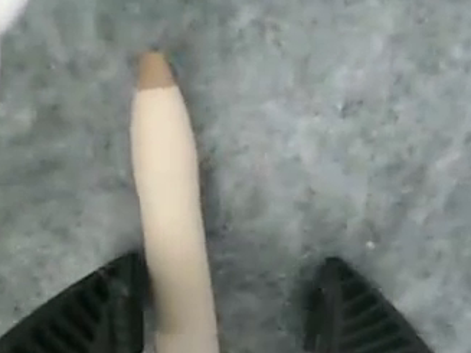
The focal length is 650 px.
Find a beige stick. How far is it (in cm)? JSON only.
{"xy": [172, 218], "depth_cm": 11.0}
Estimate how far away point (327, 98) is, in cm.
11.4
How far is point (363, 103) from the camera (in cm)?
11.5
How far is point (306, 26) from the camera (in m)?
0.111
